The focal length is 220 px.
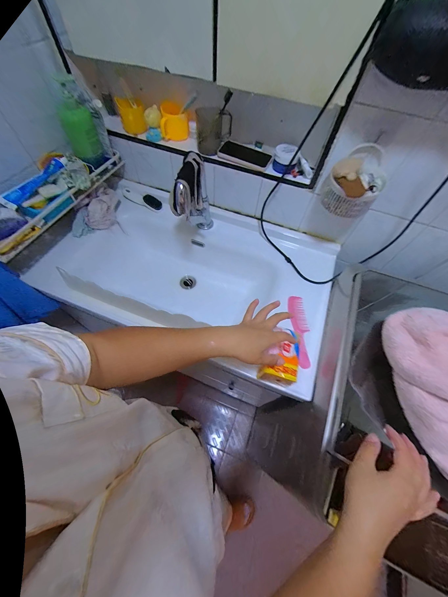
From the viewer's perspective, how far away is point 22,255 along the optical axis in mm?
634

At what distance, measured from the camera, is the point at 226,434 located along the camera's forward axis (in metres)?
1.141

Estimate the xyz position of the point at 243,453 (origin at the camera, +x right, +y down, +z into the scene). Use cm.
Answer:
(9.5, 75.6, 107.2)

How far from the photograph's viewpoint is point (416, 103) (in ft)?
1.326

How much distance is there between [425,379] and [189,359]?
1.150 ft

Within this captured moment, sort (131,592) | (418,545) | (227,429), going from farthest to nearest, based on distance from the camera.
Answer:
(227,429)
(418,545)
(131,592)

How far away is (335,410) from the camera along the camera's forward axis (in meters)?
0.412

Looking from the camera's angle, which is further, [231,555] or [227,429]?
[227,429]

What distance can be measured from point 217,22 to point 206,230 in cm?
45.7

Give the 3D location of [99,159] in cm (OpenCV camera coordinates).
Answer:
(-40.3, -44.8, 71.2)

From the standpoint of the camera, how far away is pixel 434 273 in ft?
2.138

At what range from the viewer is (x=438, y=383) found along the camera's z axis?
0.317 meters

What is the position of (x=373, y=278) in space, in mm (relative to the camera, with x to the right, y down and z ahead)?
(497, -66, 732)

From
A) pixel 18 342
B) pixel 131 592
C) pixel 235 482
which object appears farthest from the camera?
pixel 235 482

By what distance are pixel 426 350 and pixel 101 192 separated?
900mm

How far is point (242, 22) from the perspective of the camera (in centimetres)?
41.6

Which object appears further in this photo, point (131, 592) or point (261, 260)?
point (261, 260)

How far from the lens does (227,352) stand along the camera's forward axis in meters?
0.336

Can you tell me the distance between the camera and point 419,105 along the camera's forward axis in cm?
40.5

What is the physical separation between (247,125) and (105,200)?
0.481 meters

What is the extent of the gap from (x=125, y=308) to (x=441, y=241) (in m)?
0.855

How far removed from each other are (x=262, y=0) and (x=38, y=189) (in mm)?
635

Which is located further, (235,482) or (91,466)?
(235,482)
